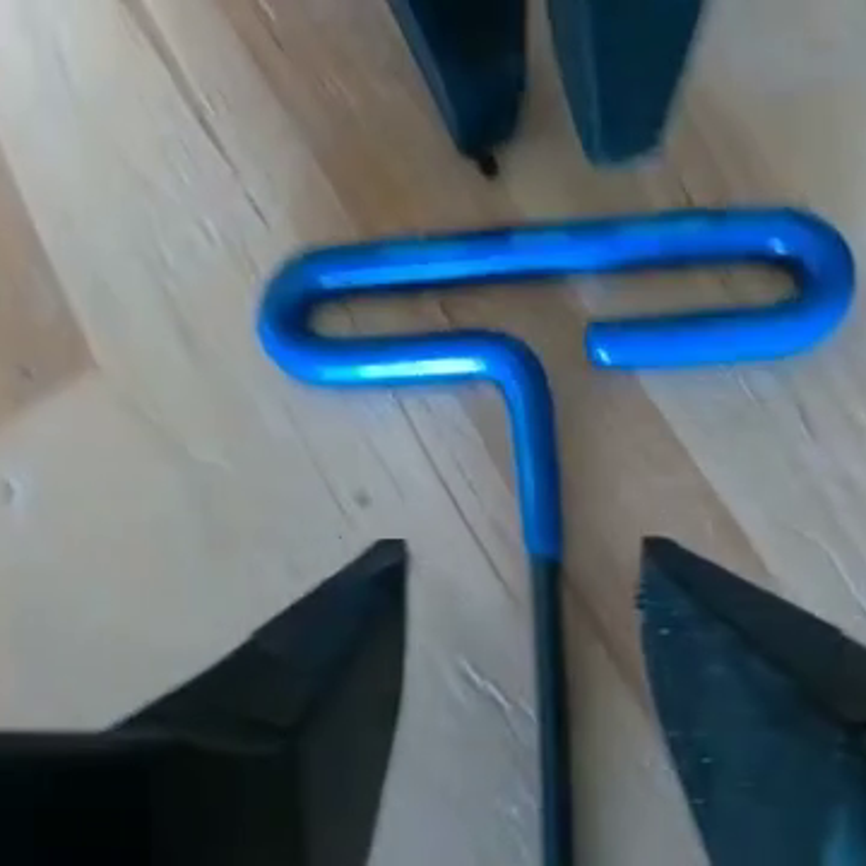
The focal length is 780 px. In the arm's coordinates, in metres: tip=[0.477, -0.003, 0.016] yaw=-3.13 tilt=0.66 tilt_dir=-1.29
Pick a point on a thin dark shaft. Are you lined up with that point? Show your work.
Thin dark shaft: pixel (544, 568)
Going straight down, the gripper lands at: (549, 590)
Offset right in the picture ~ 0.000 m
Offset up in the picture ~ 0.004 m
Picture right, in the arm's axes = (cos(yaw), sin(yaw)) = (cos(-3.13), sin(-3.13)) = (-1.000, -0.012)
Picture up, in the arm's axes = (-sin(yaw), cos(yaw)) = (0.012, -1.000)
Move = offset right * picture right + offset up * picture up = 0.000 * (-1.000, -0.012) + 0.004 * (0.012, -1.000) = (0.000, -0.004) m
Target = tip + move = (0.477, -0.003) + (0.000, -0.004) = (0.477, -0.007) m
Distance to move = sqrt(0.000**2 + (-0.004)**2) = 0.004 m
Lined up (within 0.02 m)? 0.004 < 0.02, so yes
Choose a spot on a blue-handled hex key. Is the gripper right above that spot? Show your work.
Blue-handled hex key: pixel (684, 239)
Going straight down, the gripper lands at: (549, 590)
Offset right in the picture ~ 0.027 m
Offset up in the picture ~ 0.062 m
Picture right, in the arm's axes = (cos(yaw), sin(yaw)) = (cos(-3.13), sin(-3.13)) = (-1.000, -0.012)
Picture up, in the arm's axes = (-sin(yaw), cos(yaw)) = (0.012, -1.000)
Move = offset right * picture right + offset up * picture up = 0.027 * (-1.000, -0.012) + 0.062 * (0.012, -1.000) = (-0.026, -0.062) m
Target = tip + move = (0.477, -0.003) + (-0.026, -0.062) = (0.451, -0.065) m
Distance to move = sqrt((-0.026)**2 + (-0.062)**2) = 0.067 m
Lined up (within 0.02 m)? 0.067 >= 0.02, so no
